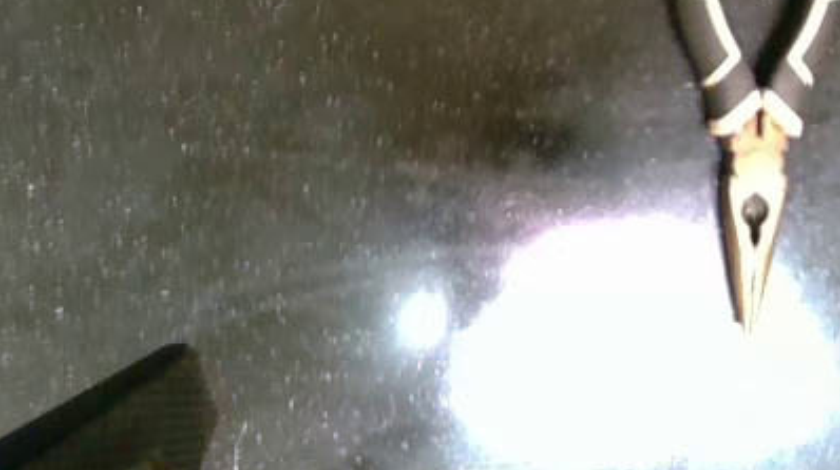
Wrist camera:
Q: does the tool need to go right to center on the pliers at (720,45)
(yes/no)
A: Yes
Q: Tell me the along-axis distance from the gripper's tips to the pliers at (720,45). I need it in inches. Digits only.
A: 6
